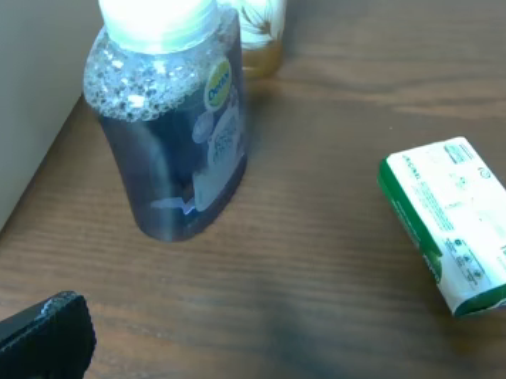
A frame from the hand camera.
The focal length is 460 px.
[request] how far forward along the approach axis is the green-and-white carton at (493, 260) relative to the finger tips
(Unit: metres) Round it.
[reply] The green-and-white carton at (493, 260): 0.11 metres.
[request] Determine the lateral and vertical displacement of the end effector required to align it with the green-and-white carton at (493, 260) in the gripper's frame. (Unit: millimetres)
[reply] The sideways and vertical offset from the gripper's axis to the green-and-white carton at (493, 260) is 88 millimetres to the right and 57 millimetres down.
